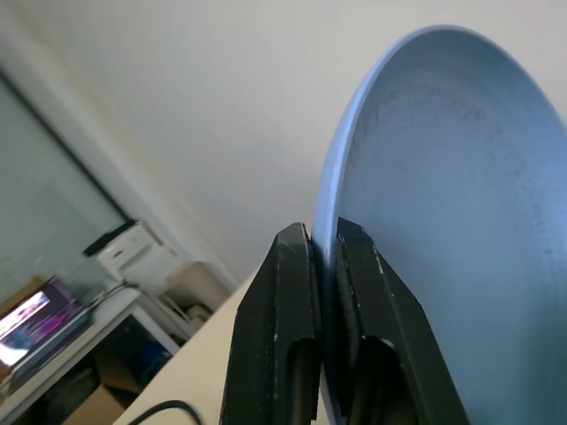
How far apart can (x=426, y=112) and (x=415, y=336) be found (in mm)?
109

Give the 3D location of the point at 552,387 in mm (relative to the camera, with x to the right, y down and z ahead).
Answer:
(119, 76, 151)

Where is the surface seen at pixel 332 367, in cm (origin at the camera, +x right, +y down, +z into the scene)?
(1.1, 3.1, 7.0)

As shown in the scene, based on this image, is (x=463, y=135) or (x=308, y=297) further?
(x=463, y=135)

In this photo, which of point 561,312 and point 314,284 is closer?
point 314,284

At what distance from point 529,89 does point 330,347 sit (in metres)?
0.18

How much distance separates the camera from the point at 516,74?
0.17 m

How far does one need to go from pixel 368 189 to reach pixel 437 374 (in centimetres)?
7.3

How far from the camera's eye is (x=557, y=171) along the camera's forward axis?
18.1 cm

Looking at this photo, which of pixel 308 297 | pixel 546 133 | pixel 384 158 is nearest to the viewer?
pixel 308 297

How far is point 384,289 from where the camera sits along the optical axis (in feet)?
0.22

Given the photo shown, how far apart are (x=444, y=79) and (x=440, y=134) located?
0.02 meters

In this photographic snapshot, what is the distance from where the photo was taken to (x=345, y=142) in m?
0.09

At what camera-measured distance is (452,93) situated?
151 mm

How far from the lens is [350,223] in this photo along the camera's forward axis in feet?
0.28

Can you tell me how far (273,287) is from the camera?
0.221 ft

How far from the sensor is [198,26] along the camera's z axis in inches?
33.16

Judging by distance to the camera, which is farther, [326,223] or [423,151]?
[423,151]

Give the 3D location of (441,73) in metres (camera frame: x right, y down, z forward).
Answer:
(0.068, -0.058, 0.144)

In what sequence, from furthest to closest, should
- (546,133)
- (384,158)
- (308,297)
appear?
(546,133), (384,158), (308,297)

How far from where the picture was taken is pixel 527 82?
170 mm

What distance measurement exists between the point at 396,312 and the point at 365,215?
0.191ft
